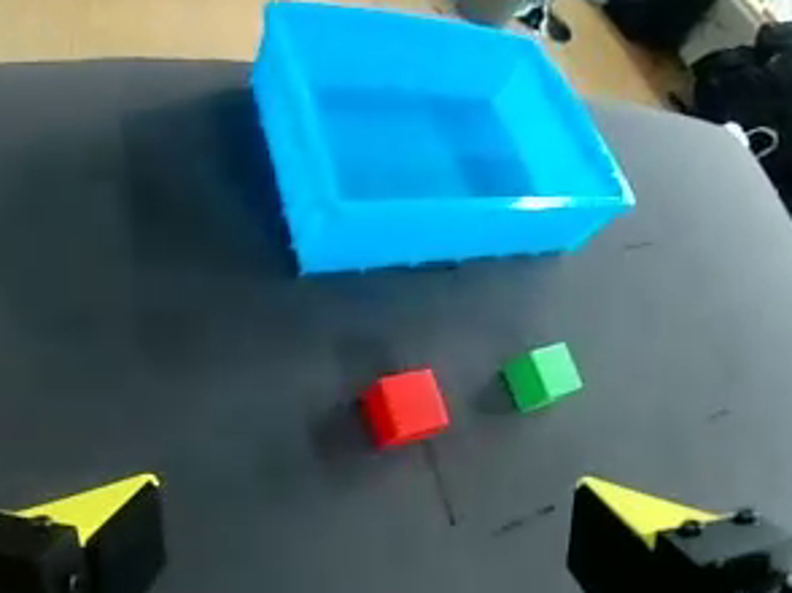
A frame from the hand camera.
The blue plastic box at x=432, y=138 won't move. To reach it, does the green cube at x=540, y=376 go up or down in the image?
(A) down
(B) up
Answer: (B) up
Versus the red cube at x=402, y=402, is the blue plastic box at x=432, y=138 closer or farther in camera depth?
(A) farther
(B) closer
Answer: (A) farther
Is the green cube at x=540, y=376 on the right-hand or left-hand side of the red cube at x=402, y=402 in this picture?
(A) left
(B) right
Answer: (B) right
